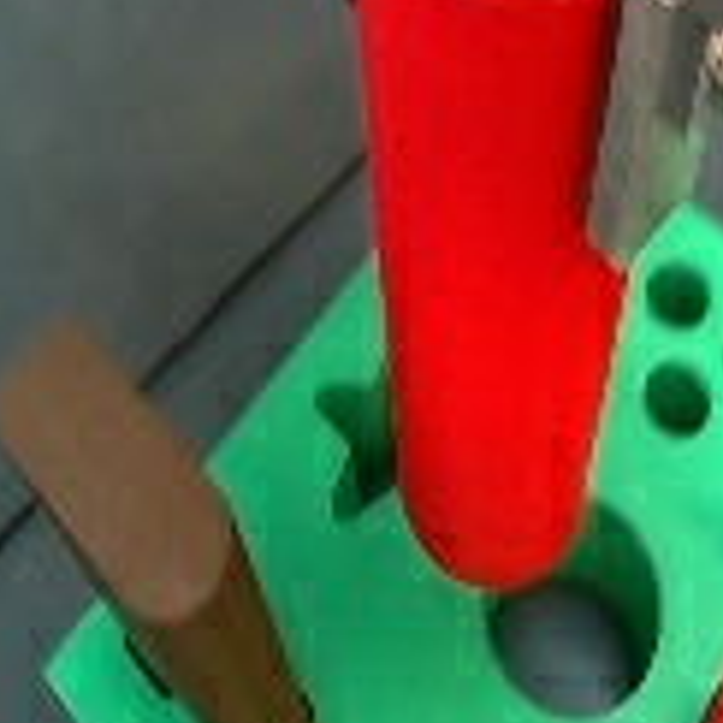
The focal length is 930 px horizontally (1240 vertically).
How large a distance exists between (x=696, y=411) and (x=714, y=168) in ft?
0.405

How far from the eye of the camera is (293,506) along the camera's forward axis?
298mm

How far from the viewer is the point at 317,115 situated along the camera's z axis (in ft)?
1.321

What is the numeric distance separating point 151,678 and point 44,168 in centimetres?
15.6

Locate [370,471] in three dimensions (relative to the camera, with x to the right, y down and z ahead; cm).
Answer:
(0.4, 3.0, 34.7)

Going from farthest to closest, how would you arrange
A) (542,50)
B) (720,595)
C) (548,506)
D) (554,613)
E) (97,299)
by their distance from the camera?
(97,299) → (554,613) → (720,595) → (548,506) → (542,50)

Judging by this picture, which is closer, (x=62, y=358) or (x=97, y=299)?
(x=62, y=358)

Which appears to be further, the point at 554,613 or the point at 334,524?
the point at 554,613

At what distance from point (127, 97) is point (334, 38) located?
0.092 m

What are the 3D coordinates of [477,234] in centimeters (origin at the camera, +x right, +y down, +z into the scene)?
(1.8, -1.5, 14.3)

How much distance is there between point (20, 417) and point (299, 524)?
0.112 metres

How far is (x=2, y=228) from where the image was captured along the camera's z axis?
1.149ft

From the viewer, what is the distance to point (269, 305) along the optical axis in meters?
0.392

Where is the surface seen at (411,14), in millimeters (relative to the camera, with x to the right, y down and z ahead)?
(7, -34, 119)

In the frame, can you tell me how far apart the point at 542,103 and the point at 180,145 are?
0.908 ft

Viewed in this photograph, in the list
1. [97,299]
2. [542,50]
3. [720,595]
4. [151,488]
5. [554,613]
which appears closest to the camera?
[542,50]

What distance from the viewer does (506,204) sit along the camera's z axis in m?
0.137

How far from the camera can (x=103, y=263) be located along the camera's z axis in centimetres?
36.7

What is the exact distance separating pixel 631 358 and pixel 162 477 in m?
0.174

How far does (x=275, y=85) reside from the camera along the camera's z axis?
39.3 centimetres

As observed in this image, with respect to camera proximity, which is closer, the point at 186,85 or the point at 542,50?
the point at 542,50

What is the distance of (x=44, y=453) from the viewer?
0.643 feet

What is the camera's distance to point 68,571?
353 millimetres
